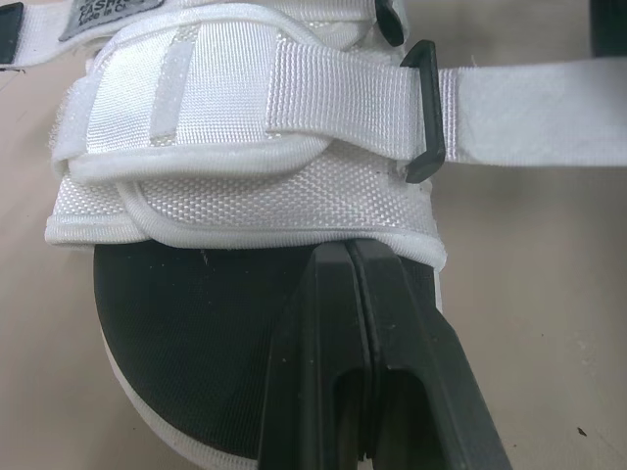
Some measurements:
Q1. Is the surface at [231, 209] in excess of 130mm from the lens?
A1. no

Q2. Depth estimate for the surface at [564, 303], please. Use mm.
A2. approx. 108mm

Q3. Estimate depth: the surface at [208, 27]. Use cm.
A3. approx. 9.8cm

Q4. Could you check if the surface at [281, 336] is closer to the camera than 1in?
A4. no

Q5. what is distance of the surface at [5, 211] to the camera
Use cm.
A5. approx. 16.5cm

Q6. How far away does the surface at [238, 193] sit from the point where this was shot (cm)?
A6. approx. 9.0cm

